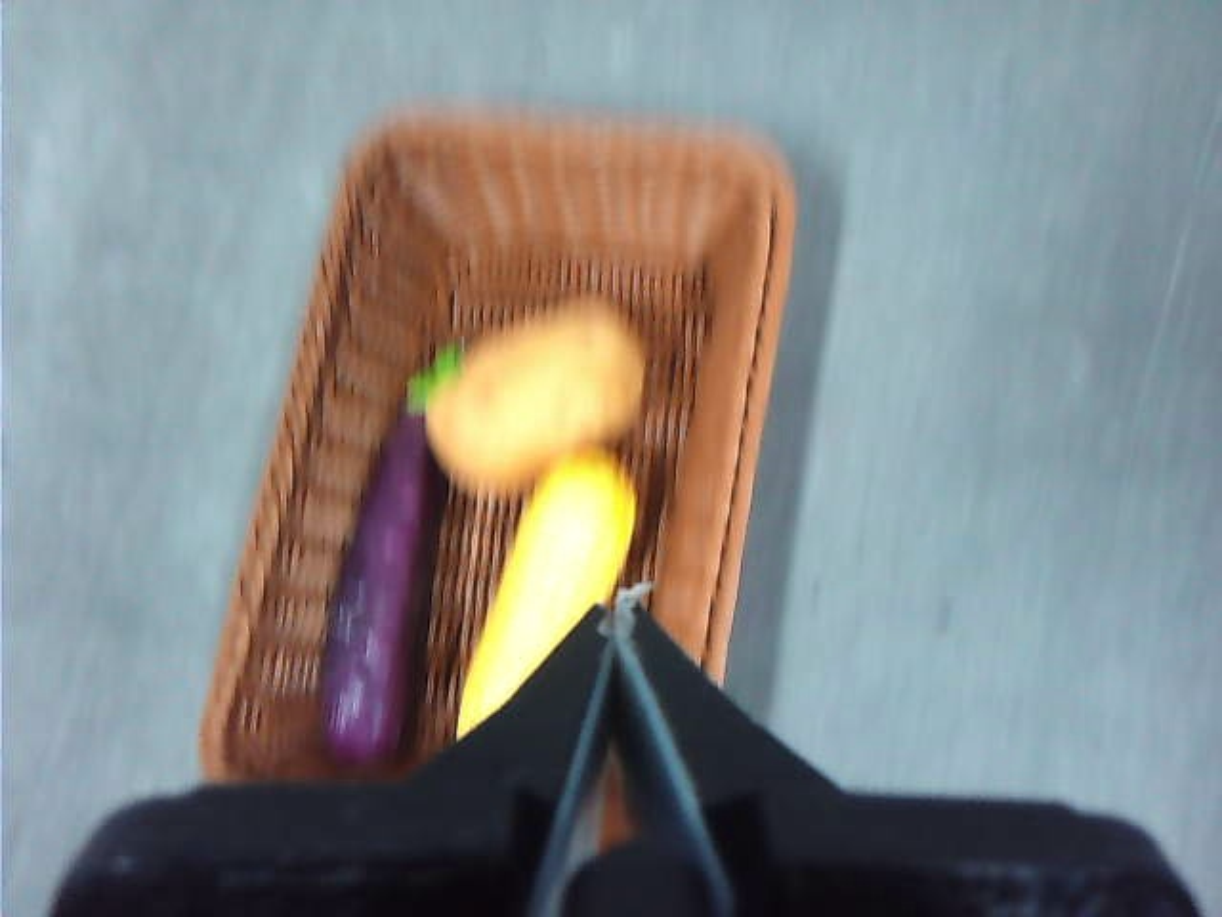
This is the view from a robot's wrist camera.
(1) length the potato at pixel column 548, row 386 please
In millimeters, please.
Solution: 93
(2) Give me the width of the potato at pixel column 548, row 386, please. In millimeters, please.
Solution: 56
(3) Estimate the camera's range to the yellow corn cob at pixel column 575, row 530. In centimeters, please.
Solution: 33.5
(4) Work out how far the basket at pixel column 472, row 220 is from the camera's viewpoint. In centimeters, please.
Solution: 41.0
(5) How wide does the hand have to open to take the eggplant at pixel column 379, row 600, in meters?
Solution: 0.036
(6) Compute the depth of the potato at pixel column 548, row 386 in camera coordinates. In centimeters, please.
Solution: 33.5
